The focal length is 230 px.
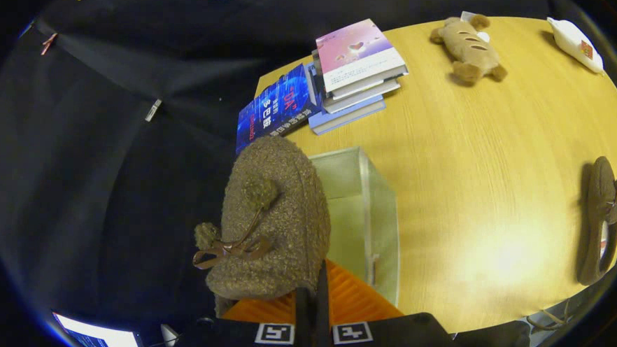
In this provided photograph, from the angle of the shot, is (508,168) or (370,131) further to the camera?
(370,131)

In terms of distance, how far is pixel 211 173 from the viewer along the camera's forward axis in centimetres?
96.6

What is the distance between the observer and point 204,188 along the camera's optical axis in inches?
36.44

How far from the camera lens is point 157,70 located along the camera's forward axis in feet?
2.29

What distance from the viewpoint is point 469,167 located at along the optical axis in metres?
0.31

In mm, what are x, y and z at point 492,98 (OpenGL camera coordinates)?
(345, 161, -305)

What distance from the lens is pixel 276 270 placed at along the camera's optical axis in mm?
107

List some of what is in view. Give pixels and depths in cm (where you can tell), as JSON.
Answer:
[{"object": "fuzzy brown shoe", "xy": [270, 229], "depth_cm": 12.3}, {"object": "plush toy", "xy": [468, 50], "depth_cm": 30.1}, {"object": "clear box", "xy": [375, 206]}, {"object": "table", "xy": [476, 163], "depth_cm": 30.3}]

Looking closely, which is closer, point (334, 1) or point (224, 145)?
point (334, 1)

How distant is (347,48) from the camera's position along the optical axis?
1.404 ft

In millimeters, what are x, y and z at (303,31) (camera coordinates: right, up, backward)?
(-21, 525, -605)

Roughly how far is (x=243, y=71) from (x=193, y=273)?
96.7 cm

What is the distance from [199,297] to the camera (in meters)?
0.75

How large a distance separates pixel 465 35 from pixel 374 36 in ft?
0.69

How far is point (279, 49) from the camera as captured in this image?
69.6 centimetres

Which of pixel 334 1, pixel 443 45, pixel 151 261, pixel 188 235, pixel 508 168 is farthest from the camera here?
pixel 188 235

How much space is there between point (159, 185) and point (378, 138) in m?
0.82

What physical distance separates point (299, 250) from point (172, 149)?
0.94 meters
